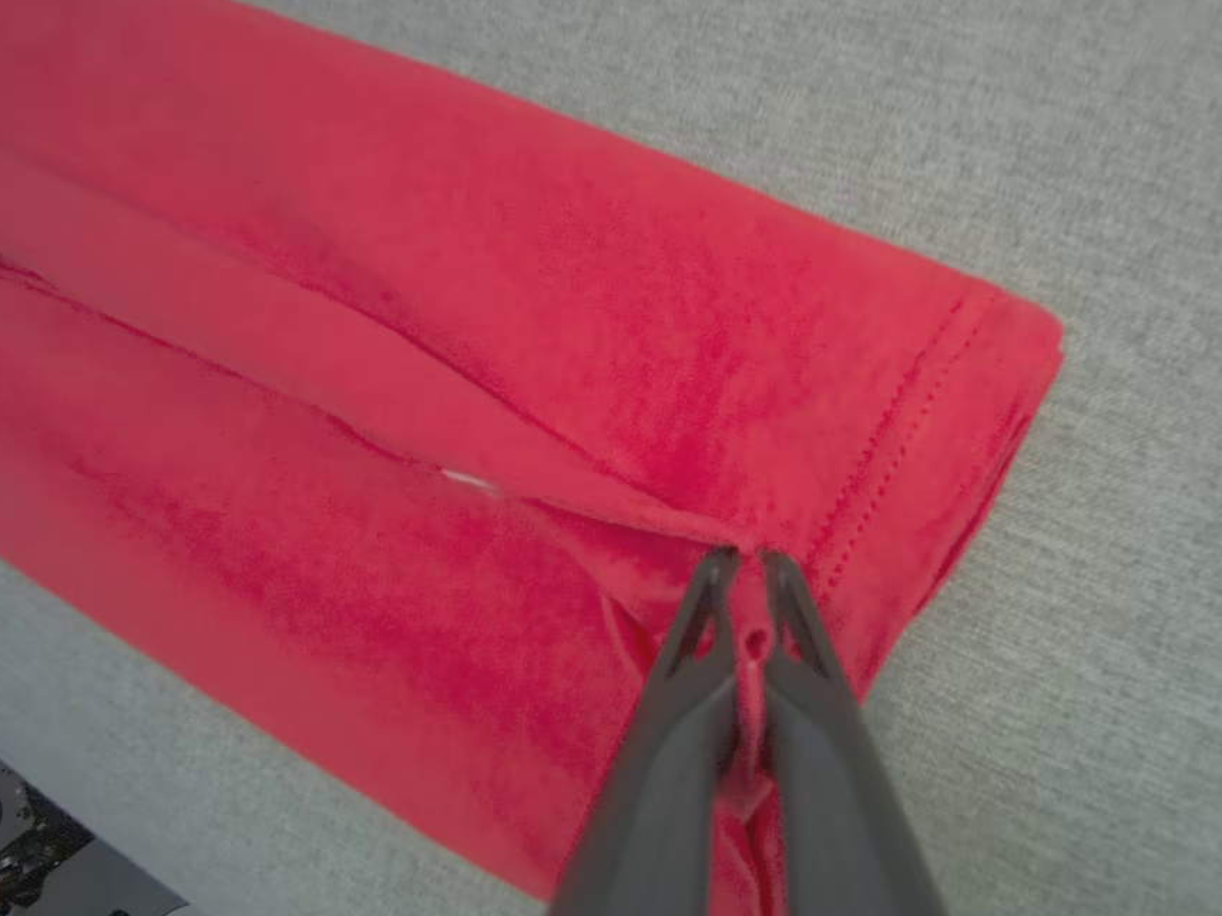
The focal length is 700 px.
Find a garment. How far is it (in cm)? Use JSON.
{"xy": [351, 362], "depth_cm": 14.0}
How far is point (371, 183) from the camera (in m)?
0.144
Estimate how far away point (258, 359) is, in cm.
14.4
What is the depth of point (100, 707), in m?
0.171
